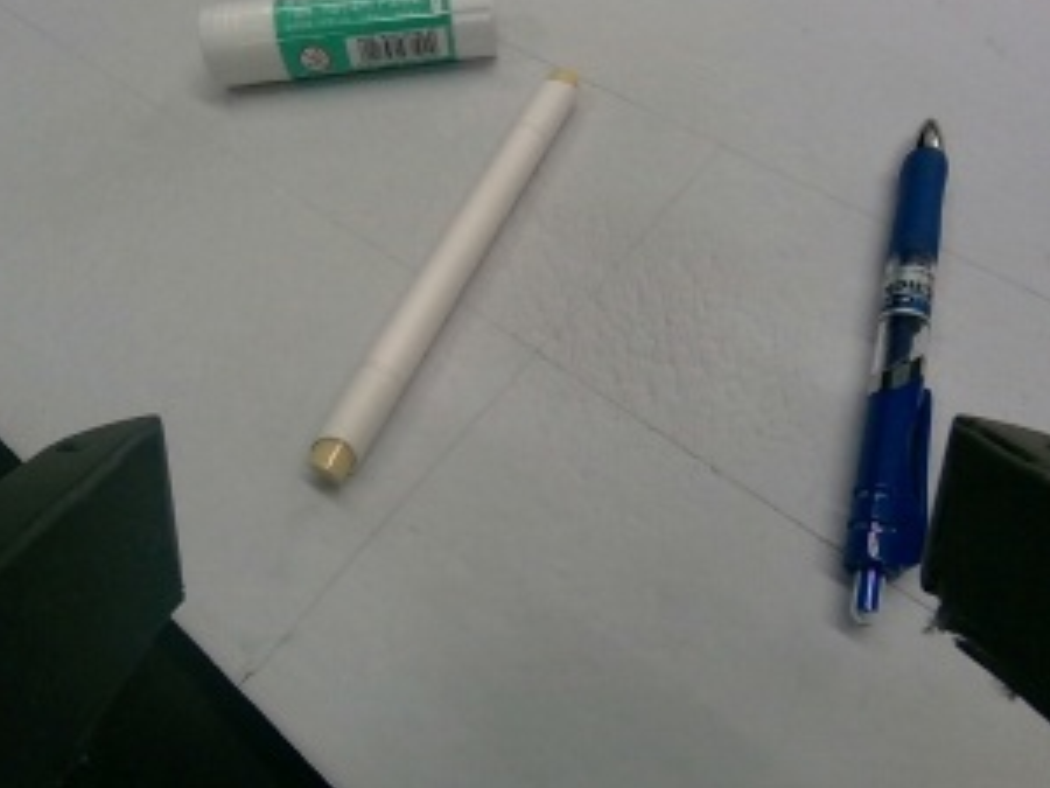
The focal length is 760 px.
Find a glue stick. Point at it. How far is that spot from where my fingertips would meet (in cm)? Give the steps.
Where the fingertips would meet: at (537, 453), depth: about 11.2 cm
Glue stick: at (351, 33), depth: about 24.2 cm
Forward = object depth - fingertip depth = 24.2 - 11.2 = 13.0 cm
Right of the fingertips: about -4.9 cm
Down from the fingertips: about -12.5 cm
Straight-line distance = sqrt(forward^2 + right^2 + down^2) = sqrt(13.0^2 + (-4.9)^2 + (-12.5)^2) = 18.7 cm
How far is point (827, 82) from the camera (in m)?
0.240
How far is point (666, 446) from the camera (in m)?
0.188
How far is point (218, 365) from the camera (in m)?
0.212
